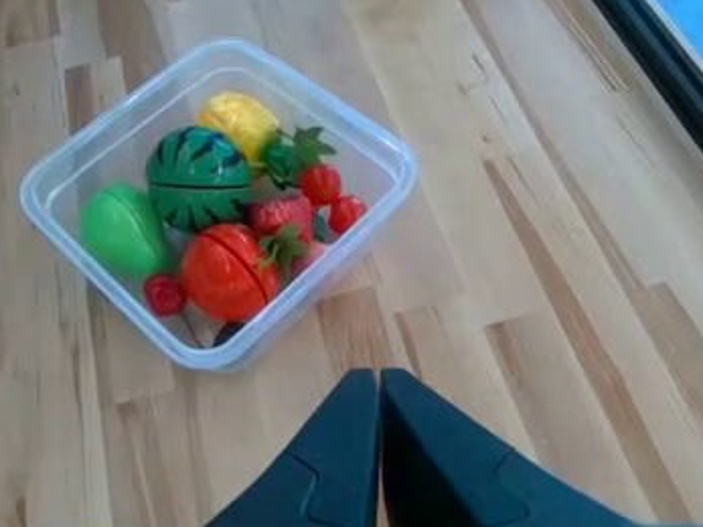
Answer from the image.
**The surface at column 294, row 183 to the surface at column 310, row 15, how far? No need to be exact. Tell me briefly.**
Just about 8 inches.

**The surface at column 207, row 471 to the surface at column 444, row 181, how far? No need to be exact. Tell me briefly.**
Just about 9 inches.

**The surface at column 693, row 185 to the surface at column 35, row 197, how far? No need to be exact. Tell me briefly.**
Just about 16 inches.

